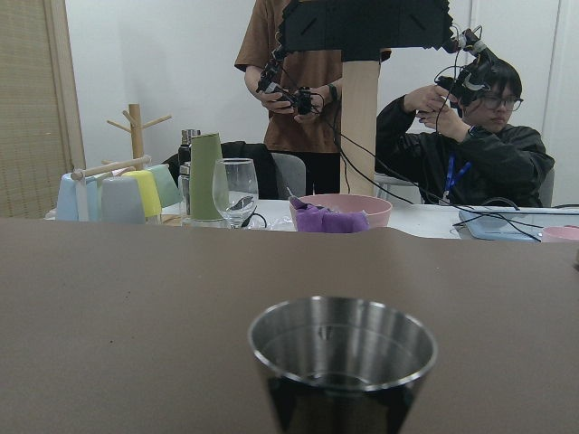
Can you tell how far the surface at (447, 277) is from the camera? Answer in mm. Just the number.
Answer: 442
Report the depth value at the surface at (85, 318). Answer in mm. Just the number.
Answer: 360
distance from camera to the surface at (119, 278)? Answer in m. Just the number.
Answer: 0.446
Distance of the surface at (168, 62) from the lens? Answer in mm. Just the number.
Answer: 2497
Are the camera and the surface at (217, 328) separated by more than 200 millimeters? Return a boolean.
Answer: true
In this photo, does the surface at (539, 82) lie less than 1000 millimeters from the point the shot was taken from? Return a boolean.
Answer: false
